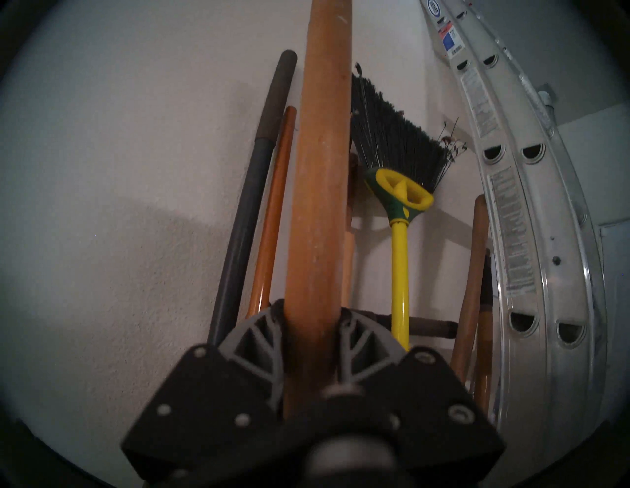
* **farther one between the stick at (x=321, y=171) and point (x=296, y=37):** point (x=296, y=37)
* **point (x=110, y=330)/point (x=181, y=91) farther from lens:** point (x=181, y=91)
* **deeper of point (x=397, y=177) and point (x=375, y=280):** point (x=375, y=280)
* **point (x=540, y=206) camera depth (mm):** 327
